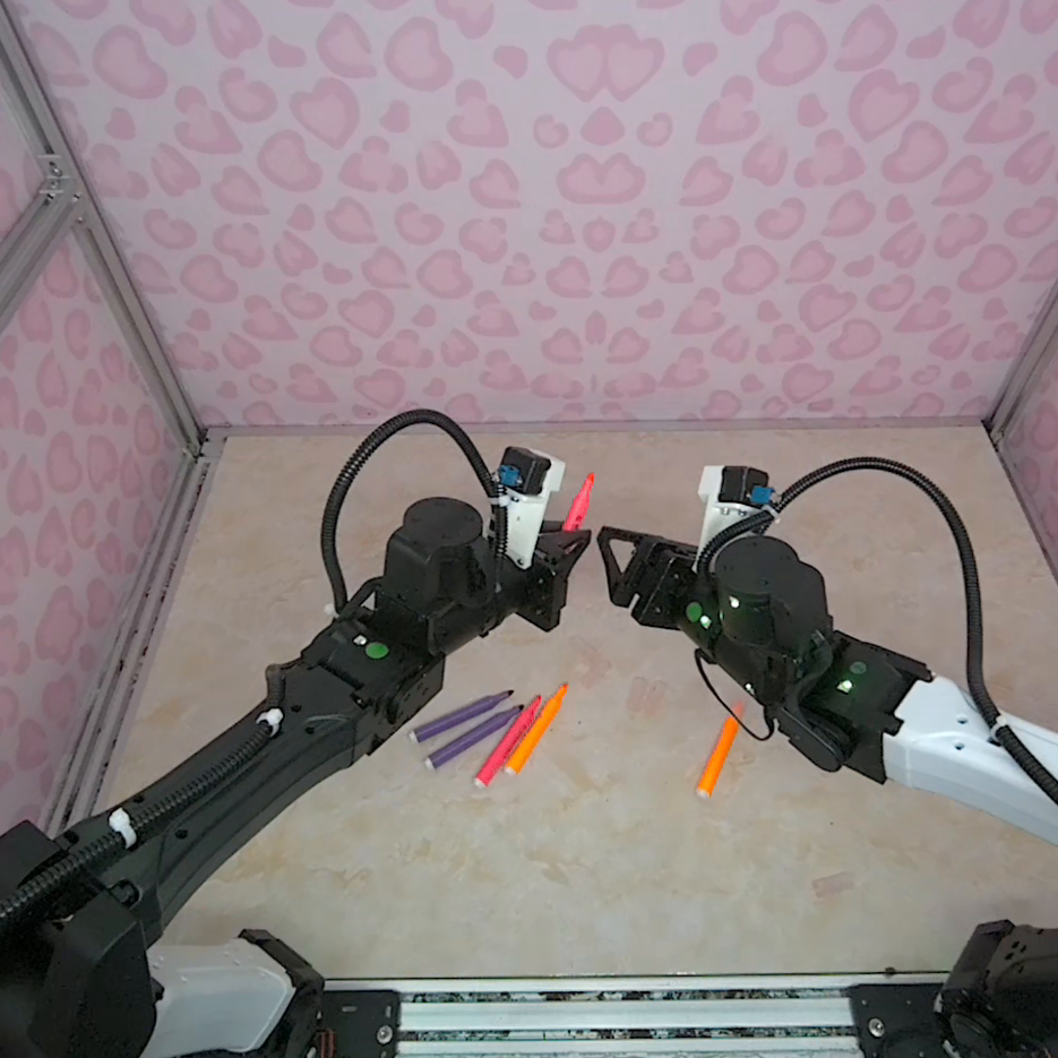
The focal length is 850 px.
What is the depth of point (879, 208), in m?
1.012
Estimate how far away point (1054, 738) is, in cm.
50.1
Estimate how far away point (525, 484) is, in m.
0.654
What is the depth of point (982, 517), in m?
1.134
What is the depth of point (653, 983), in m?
0.781
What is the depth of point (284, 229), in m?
1.025
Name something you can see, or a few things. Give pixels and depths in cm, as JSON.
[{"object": "aluminium base rail", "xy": [746, 1014], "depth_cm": 76.8}]
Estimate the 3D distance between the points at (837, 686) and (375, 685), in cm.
31.1
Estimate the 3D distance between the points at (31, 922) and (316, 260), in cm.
79.7
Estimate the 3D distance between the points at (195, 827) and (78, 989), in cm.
8.5
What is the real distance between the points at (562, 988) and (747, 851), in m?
0.223
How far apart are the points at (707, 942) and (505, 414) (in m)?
0.737
